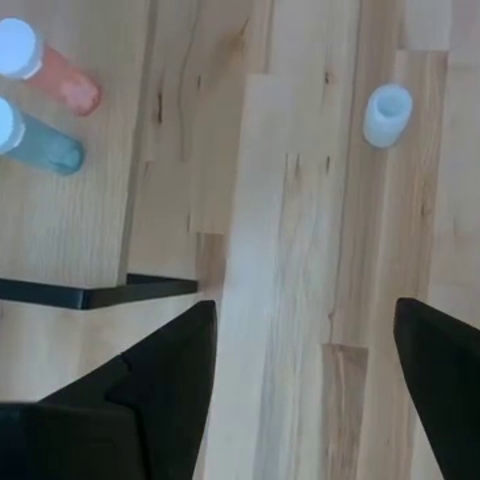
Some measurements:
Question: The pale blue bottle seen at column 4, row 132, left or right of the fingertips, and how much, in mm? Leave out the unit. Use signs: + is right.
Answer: -131

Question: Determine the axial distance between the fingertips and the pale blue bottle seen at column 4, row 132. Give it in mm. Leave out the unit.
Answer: 106

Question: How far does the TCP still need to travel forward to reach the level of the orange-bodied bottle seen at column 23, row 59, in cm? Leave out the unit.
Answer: 11.8

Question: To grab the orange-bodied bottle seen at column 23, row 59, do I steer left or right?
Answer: left

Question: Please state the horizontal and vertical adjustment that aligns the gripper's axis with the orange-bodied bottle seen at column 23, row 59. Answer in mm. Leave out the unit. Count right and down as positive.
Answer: -122, -68

